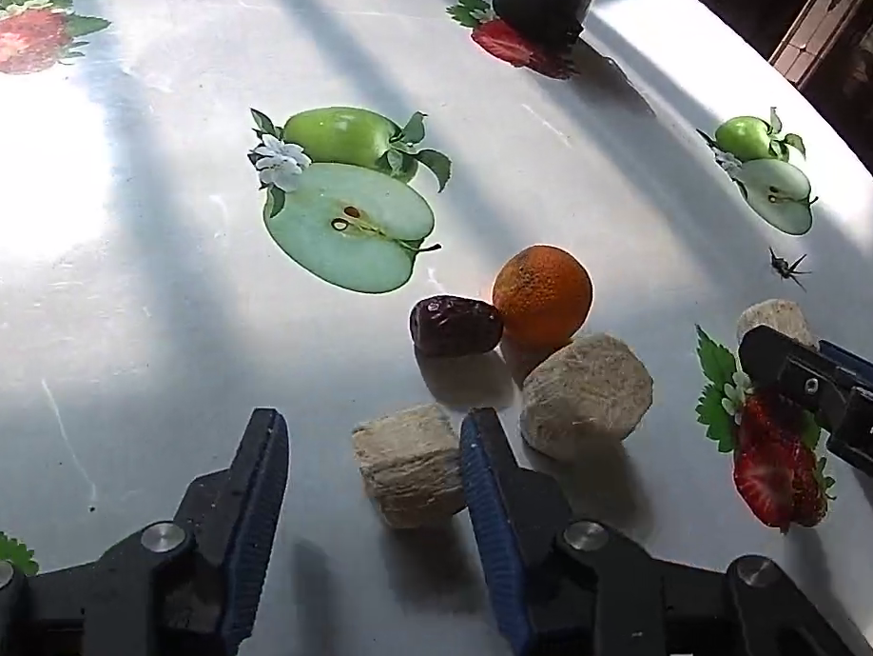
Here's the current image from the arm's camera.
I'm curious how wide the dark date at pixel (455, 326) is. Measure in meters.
Roughly 0.018 m.
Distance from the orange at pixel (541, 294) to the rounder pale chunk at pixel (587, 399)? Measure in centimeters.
Roughly 3.5 cm.
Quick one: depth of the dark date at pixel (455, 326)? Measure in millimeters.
Looks like 163 mm.
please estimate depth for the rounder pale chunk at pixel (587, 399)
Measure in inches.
Around 5.6 in.
